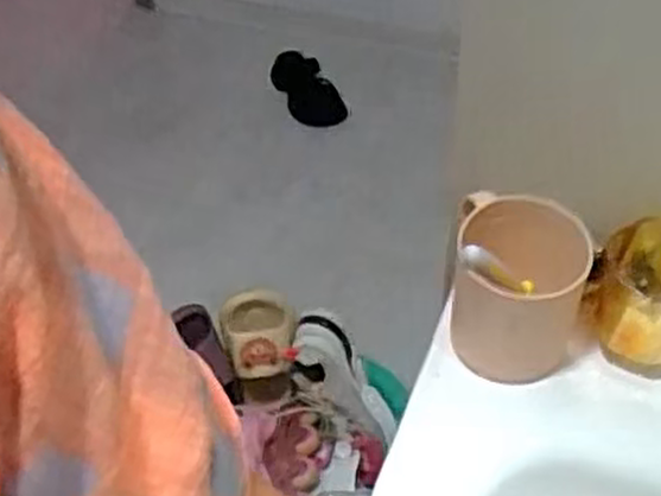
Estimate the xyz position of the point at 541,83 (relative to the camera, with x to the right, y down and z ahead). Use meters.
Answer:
(0.372, -0.289, 1.623)

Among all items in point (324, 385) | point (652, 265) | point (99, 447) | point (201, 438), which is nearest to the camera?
point (99, 447)

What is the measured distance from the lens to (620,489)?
631mm

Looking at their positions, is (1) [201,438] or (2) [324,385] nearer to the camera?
(1) [201,438]

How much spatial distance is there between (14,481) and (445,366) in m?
0.472

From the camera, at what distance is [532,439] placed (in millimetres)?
643

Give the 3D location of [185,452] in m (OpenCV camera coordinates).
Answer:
(-0.043, 0.061, 0.271)

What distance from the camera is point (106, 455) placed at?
24.6 centimetres

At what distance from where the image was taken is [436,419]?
66.1 centimetres

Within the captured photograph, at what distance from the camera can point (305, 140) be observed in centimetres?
272.4

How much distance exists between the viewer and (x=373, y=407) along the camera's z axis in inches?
61.27

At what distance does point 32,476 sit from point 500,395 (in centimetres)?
47.6

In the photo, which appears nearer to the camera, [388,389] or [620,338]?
[620,338]

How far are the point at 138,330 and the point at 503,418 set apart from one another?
16.98 inches

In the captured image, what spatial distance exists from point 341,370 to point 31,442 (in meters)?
1.338

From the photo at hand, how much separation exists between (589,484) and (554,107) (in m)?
1.160

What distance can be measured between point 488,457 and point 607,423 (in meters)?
0.085

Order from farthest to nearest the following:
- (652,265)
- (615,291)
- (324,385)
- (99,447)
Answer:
1. (324,385)
2. (652,265)
3. (615,291)
4. (99,447)

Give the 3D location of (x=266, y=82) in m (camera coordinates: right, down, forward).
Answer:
(-0.192, -0.494, 2.724)

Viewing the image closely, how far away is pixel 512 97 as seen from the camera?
177.4 cm

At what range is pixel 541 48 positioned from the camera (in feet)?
4.988

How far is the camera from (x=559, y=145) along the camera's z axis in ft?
5.847

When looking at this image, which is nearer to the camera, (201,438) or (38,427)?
(38,427)
